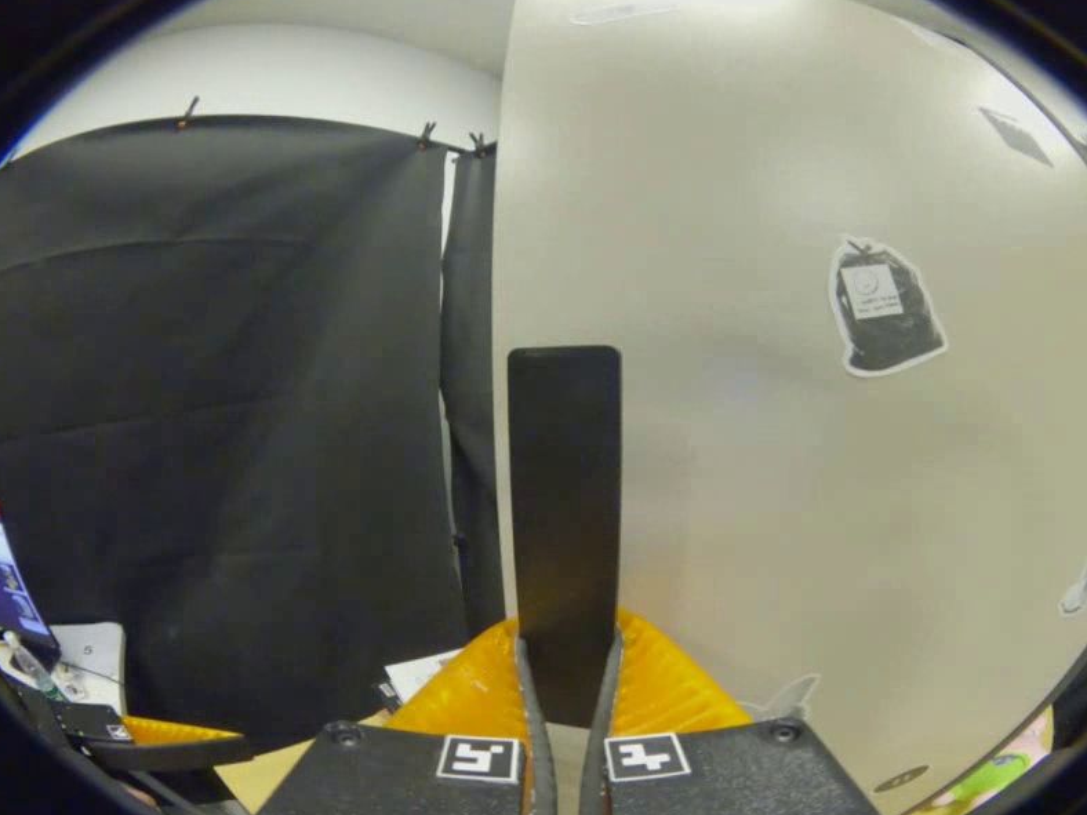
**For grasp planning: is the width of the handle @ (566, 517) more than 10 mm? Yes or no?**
Yes

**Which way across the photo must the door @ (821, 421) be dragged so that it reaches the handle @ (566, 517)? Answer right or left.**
left

